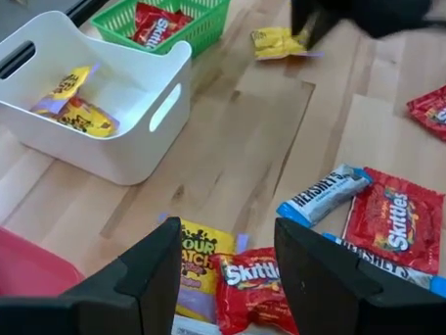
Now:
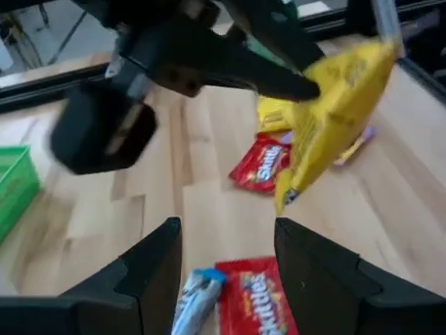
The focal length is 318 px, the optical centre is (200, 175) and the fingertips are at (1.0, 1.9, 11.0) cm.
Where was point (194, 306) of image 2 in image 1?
[341, 187]
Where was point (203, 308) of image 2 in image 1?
[346, 193]
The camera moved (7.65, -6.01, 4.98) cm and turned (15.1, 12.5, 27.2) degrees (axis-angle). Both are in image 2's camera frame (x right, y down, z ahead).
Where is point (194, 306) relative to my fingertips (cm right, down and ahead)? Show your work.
In image 1: (341, 187)
Lens distortion: small
Corrected for the turn = (341, 187) rotated by (-15.1, -12.5, -27.2) degrees = (278, 219)
Disparity in y = 219 − 306 = -87 px
Pixels from centre = 219 − 175 = 44 px
Depth = (focal length × move down − pixels from centre × move ahead) ÷ disparity = (318 × (-6.01) − 44 × 4.98) ÷ (-87) = (-1911.18 − 219.12) ÷ (-87) = -2130.3 ÷ (-87) = 24.5 cm
Right of the camera = (x − centre x) × depth ÷ focal length = (194 − 200) × 24.5 ÷ 318 = -0.5 cm
Down from the camera = (y − centre y) × depth ÷ focal length = (306 − 175) × 24.5 ÷ 318 = 10.1 cm
From the fingertips = (right, down, depth) − fingertips = (-0.5, 10.1, 24.5) − (1.0, 1.9, 11.0) = (-1.5, 8.2, 13.5) cm
Between the fingers? no
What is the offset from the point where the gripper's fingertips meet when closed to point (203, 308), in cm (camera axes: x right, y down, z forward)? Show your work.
In image 1: (346, 193)
Lens distortion: small
Corrected for the turn = (346, 193) rotated by (-15.1, -12.5, -27.2) degrees = (284, 222)
Disparity in y = 222 − 308 = -86 px
Pixels from centre = 222 − 175 = 47 px
Depth = (focal length × move down − pixels from centre × move ahead) ÷ disparity = (318 × (-6.01) − 47 × 4.98) ÷ (-86) = (-1911.18 − 234.06) ÷ (-86) = -2145.24 ÷ (-86) = 24.9 cm
Right of the camera = (x − centre x) × depth ÷ focal length = (203 − 200) × 24.9 ÷ 318 = 0.2 cm
Down from the camera = (y − centre y) × depth ÷ focal length = (308 − 175) × 24.9 ÷ 318 = 10.4 cm
From the fingertips = (right, down, depth) − fingertips = (0.2, 10.4, 24.9) − (1.0, 1.9, 11.0) = (-0.8, 8.5, 13.9) cm
Between the fingers? no
